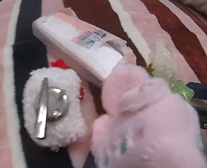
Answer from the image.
### Compute the depth of the pink plush toy at (148, 133) in camera coordinates. No need to be exact. Spell it out.
Eight centimetres

### What is the Euclidean distance between point (62, 139) and the pink-white tissue pack at (81, 46)? No need to be exact. Spell it out.
Nine centimetres

### What depth does the camera see the pink-white tissue pack at (81, 46) at? No need to be exact. Spell it out.
Sixteen centimetres

### Find the distance between the white fluffy hair clip at (54, 107) and the camera. No need to be exact. Spell it out.
Eleven centimetres

### So how far is the white fluffy hair clip at (54, 107) from point (1, 47)? No need to be exact. Spell it out.
Eleven centimetres

### Depth-wise, point (19, 20) or point (62, 139): which comes first?
Point (62, 139)

